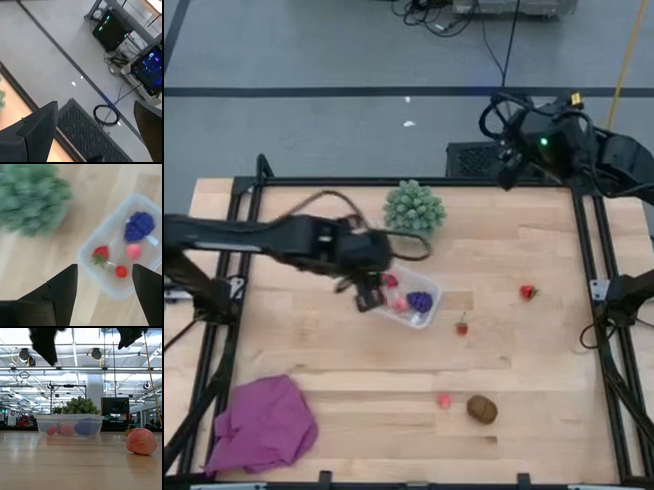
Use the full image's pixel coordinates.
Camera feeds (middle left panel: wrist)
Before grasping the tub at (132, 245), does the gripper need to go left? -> no
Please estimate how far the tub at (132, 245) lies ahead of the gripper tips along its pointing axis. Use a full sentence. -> Measured along the approach axis, the fingertips are short of the tub at (132, 245) by 16.5cm.
